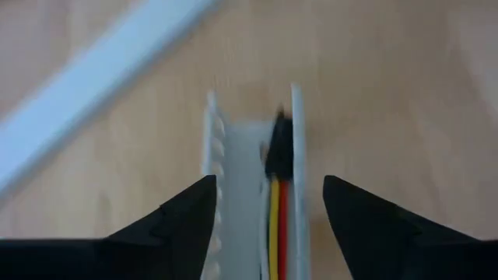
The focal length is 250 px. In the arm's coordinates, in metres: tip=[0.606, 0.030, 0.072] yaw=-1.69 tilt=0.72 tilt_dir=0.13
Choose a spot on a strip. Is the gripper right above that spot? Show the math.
Strip: at (149, 29)
Spot straight below the gripper: (284, 199)
Error right in the picture ≈ -0.108 m
Error up in the picture ≈ 0.145 m
Picture right, in the arm's axes = (cos(yaw), sin(yaw)) = (cos(-1.69), sin(-1.69)) = (-0.119, -0.993)
Picture up, in the arm's axes = (-sin(yaw), cos(yaw)) = (0.993, -0.119)
Move = error right · picture right + error up · picture up = -0.108 · (-0.119, -0.993) + 0.145 · (0.993, -0.119) = (0.157, 0.090) m
Goal = tip + move = (0.606, 0.030) + (0.157, 0.090) = (0.763, 0.120) m
Distance to move = √(0.157² + 0.090²) = 0.181 m
Lined up (within 0.02 m)? 0.181 ≥ 0.02, so no
